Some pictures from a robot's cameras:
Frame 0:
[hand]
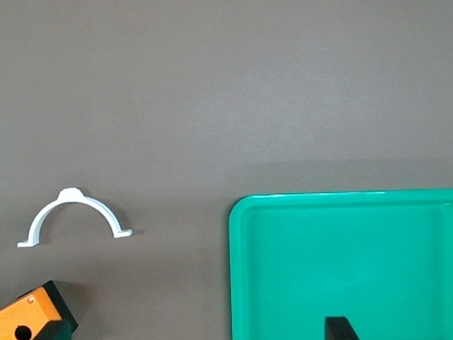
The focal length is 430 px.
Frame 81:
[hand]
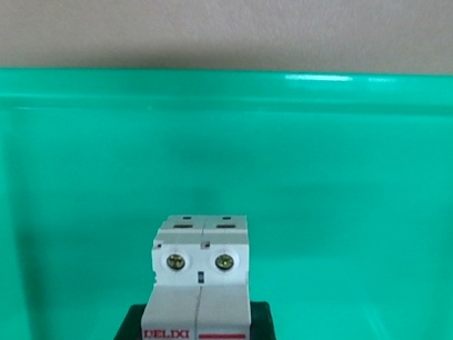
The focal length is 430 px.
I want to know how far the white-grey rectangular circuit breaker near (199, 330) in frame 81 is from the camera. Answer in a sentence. The image puts the white-grey rectangular circuit breaker near (199, 330) in frame 81 at a depth of 138 millimetres.
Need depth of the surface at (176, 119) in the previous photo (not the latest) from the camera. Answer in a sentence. By my estimate, the surface at (176, 119) in the previous photo (not the latest) is 588 millimetres from the camera.
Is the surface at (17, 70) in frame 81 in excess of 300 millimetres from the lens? No
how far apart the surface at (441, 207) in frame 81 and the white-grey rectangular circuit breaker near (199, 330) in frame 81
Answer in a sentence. The surface at (441, 207) in frame 81 and the white-grey rectangular circuit breaker near (199, 330) in frame 81 are 179 millimetres apart.
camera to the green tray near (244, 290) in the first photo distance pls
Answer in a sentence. In camera coordinates, the green tray near (244, 290) in the first photo has a depth of 582 millimetres.
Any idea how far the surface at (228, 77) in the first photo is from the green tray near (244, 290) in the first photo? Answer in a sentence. The vector from the surface at (228, 77) in the first photo to the green tray near (244, 290) in the first photo has a length of 291 millimetres.
